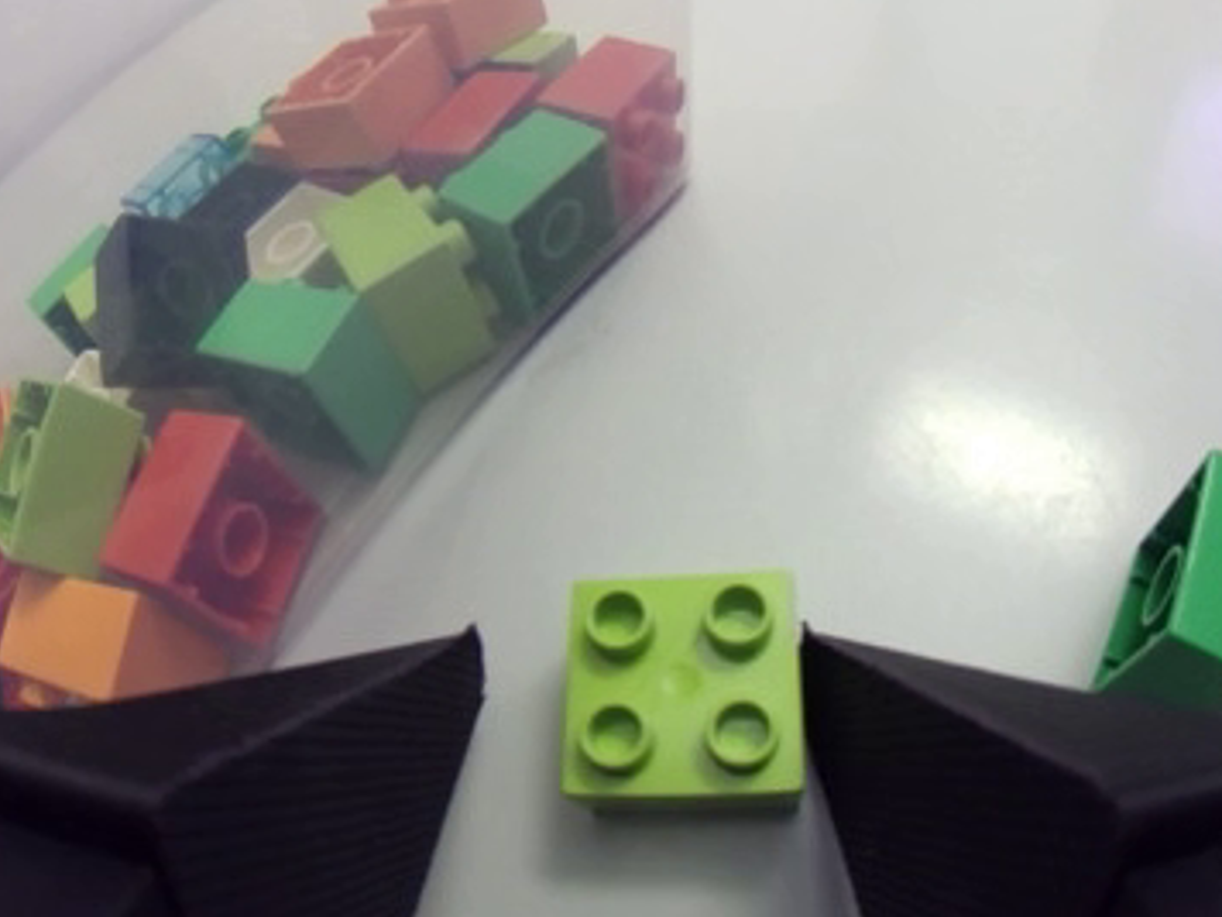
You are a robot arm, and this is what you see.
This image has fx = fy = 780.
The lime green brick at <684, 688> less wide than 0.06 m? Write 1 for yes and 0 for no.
1
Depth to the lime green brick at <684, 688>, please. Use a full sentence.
The lime green brick at <684, 688> has a depth from the camera of 0.099 m.
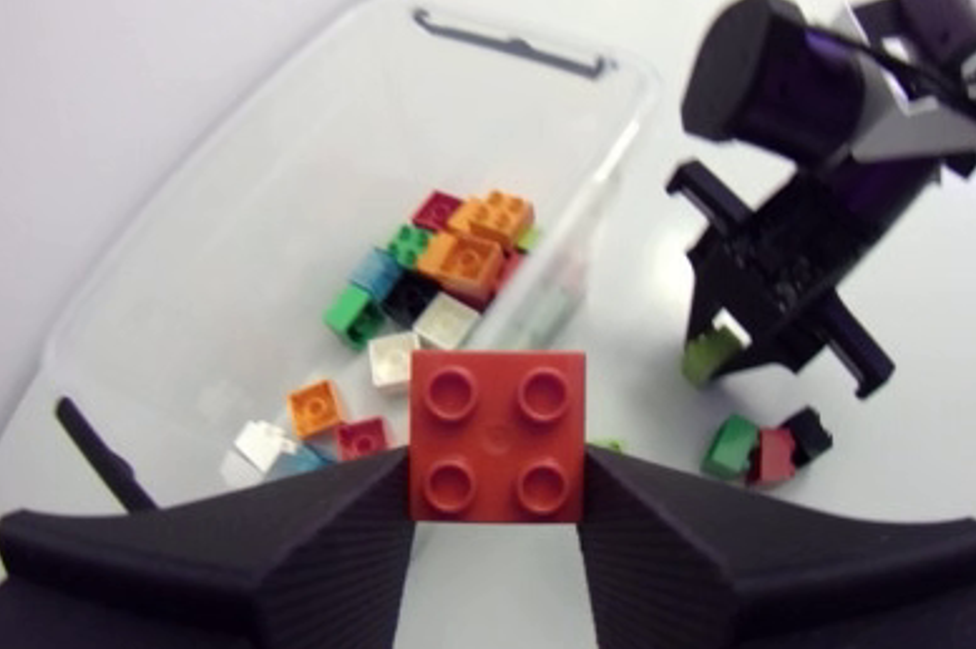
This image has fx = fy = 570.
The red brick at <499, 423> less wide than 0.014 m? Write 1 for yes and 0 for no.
0
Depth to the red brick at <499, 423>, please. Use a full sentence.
The red brick at <499, 423> has a depth from the camera of 0.100 m.
